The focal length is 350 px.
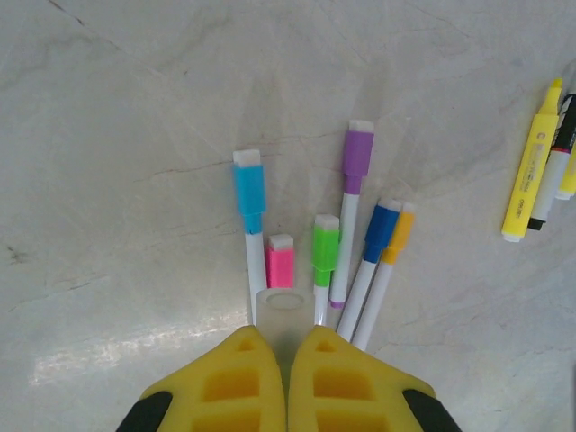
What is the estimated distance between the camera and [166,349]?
0.18 meters

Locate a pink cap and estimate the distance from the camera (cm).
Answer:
[280,263], 19.0 cm

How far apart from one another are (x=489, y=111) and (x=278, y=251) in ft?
0.59

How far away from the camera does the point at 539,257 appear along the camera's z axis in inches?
12.73

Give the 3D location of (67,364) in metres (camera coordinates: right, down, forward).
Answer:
(-0.102, 0.069, 0.165)

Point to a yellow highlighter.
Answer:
[531, 171]

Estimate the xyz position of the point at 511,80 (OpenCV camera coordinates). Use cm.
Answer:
(16.1, -9.6, 24.6)

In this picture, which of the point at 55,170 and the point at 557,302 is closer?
the point at 55,170

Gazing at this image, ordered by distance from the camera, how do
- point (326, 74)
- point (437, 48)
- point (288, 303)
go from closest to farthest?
point (288, 303) < point (326, 74) < point (437, 48)

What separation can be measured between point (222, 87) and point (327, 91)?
0.186 ft

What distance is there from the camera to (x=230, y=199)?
179 mm

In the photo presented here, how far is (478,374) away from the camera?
33.0cm

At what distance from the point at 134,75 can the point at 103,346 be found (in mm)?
127

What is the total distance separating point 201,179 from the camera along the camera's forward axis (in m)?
0.17

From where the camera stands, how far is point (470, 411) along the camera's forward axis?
342 mm

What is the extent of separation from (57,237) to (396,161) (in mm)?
186

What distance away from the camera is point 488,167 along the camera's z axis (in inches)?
10.18

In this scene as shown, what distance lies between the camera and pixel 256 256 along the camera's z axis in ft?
0.61

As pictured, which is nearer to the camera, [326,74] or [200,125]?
[200,125]
